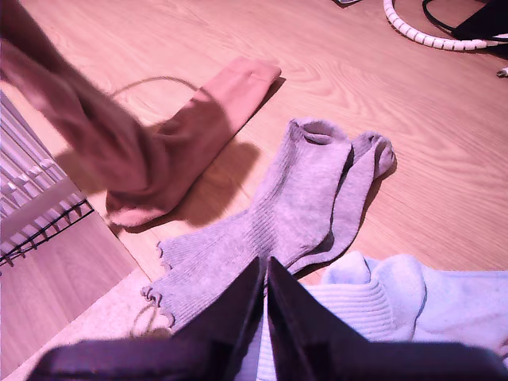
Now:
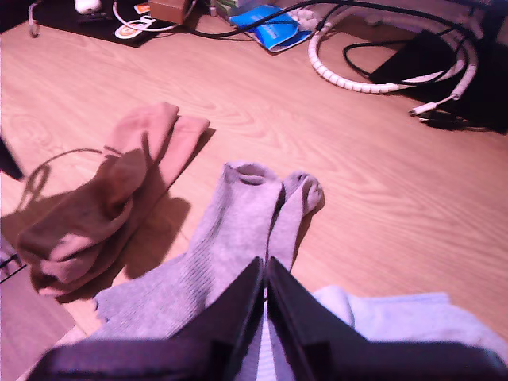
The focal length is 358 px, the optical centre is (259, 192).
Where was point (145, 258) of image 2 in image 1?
[207, 212]
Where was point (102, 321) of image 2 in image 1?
[167, 268]
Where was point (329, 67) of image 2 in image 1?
[407, 21]
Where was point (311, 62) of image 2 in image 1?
[386, 14]
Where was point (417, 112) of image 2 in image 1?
[506, 73]
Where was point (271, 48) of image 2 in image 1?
[341, 0]
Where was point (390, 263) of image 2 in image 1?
[469, 235]
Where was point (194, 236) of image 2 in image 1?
[257, 193]
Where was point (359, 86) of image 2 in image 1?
[441, 42]
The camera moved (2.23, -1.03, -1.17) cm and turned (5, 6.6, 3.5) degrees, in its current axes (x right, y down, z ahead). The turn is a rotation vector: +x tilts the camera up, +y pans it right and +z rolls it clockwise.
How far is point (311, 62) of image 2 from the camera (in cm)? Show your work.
Match in image 1: (386, 14)
Lens distortion: small
With the camera's turn undone = (386, 14) rotated by (-5, -6.6, -3.5) degrees = (328, 51)
Parallax in x = 328 − 311 = 17 px
Pixels from centre = 328 − 259 = 69 px
Depth = (focal length × move right − pixels from centre × move ahead) ÷ parallax = (358 × 2.23 − 69 × (-1.17)) ÷ 17 = (798.34 − (-80.73)) ÷ 17 = 879.07 ÷ 17 = 51.7 cm
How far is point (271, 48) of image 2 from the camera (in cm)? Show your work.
Match in image 1: (341, 0)
Lens distortion: small
With the camera's turn undone = (341, 0) rotated by (-5, -6.6, -3.5) degrees = (286, 38)
Parallax in x = 286 − 271 = 15 px
Pixels from centre = 286 − 259 = 27 px
Depth = (focal length × move right − pixels from centre × move ahead) ÷ parallax = (358 × 2.23 − 27 × (-1.17)) ÷ 15 = (798.34 − (-31.59)) ÷ 15 = 829.93 ÷ 15 = 55.3 cm
